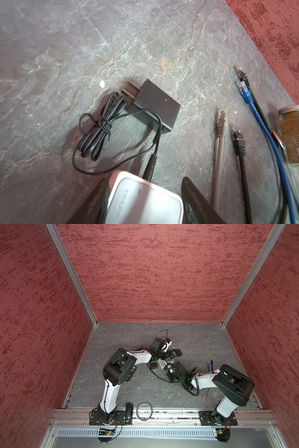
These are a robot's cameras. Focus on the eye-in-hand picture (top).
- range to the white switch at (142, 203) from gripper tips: 11 millimeters
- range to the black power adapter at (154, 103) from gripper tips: 71 millimeters
